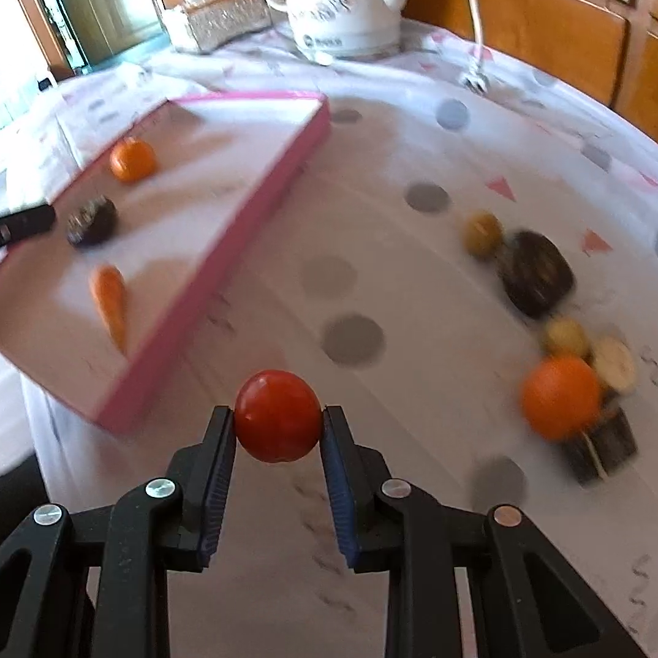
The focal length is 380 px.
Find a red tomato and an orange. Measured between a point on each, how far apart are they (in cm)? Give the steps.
Red tomato: pixel (276, 409), depth ~ 11.0 cm
Orange: pixel (562, 393), depth ~ 12.5 cm
Difference across the image ~ 12.3 cm
Depth difference = 12.5 - 11.0 = 1.5 cm
Straight-line distance = sqrt(difference across the image**2 + depth difference**2) = sqrt(12.3**2 + 1.5**2) = 12.4 cm
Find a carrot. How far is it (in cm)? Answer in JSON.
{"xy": [106, 279], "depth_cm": 21.5}
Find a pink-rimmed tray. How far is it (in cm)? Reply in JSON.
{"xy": [228, 152], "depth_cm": 30.3}
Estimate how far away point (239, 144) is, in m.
0.308
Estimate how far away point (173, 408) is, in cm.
18.4
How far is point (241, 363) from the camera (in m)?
0.192
